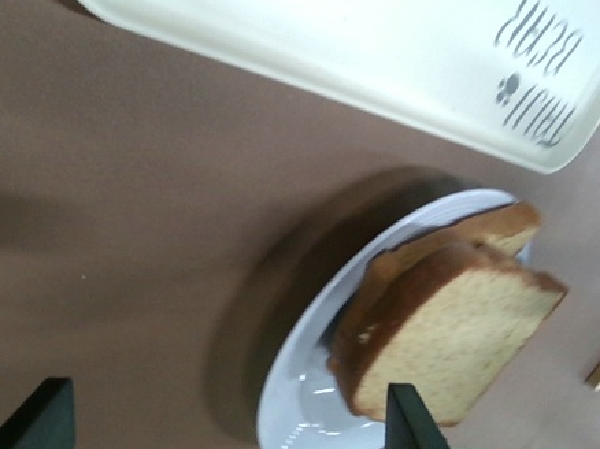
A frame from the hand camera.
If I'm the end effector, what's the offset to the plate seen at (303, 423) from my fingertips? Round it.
1 inch right; 3 inches down; 6 inches forward

